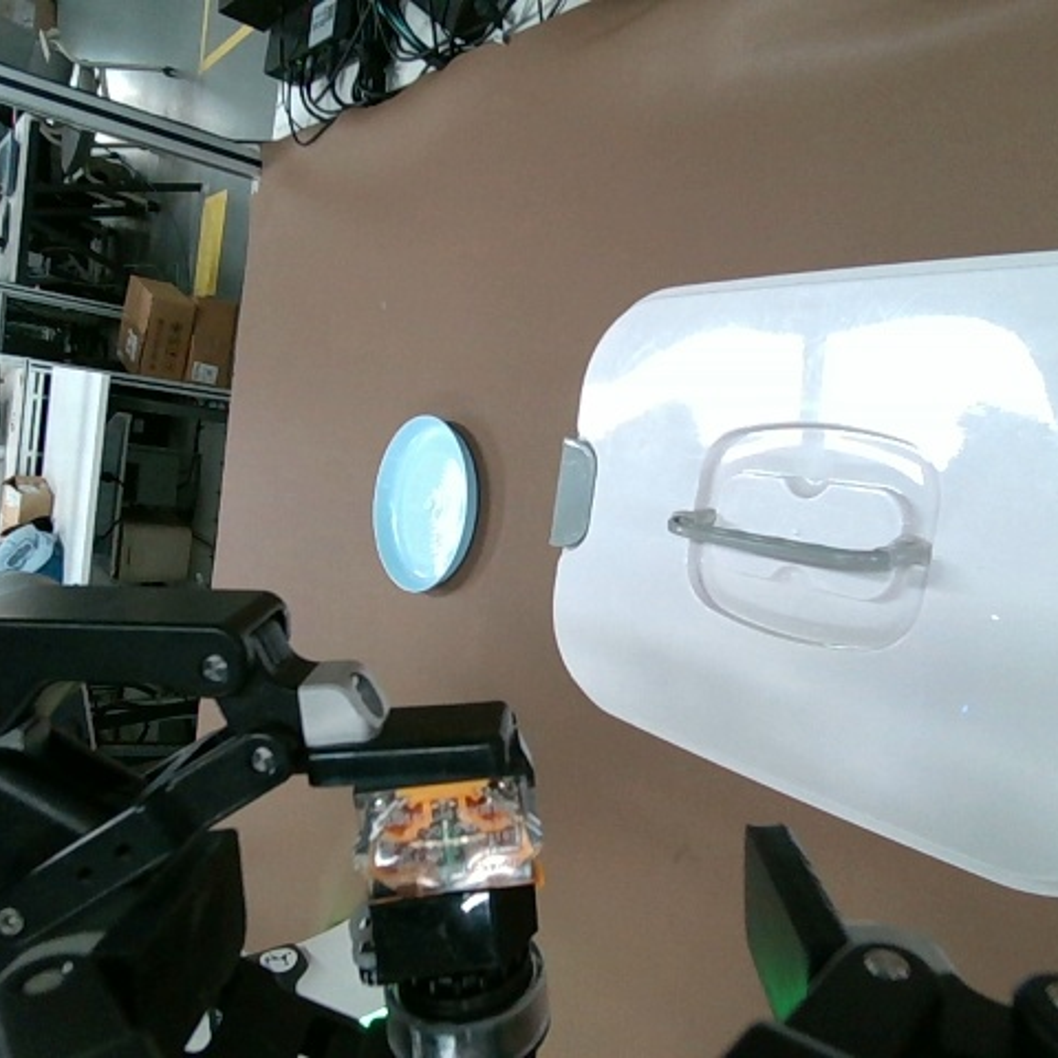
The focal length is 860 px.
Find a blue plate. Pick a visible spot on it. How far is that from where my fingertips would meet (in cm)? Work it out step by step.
Where the fingertips would meet: pixel (493, 843), depth ≈ 16.4 cm
Blue plate: pixel (424, 497), depth ≈ 90.6 cm
Ahead = object depth − fingertip depth = 90.6 − 16.4 = 74.2 cm
Right of the fingertips ≈ -12.2 cm
Down from the fingertips ≈ -9.7 cm
Total distance = √(ahead² + right² + down²) = √(74.2² + (-12.2)² + (-9.7)²) = 75.8 cm
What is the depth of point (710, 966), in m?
0.602
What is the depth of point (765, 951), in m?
0.133
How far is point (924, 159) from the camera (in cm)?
51.4
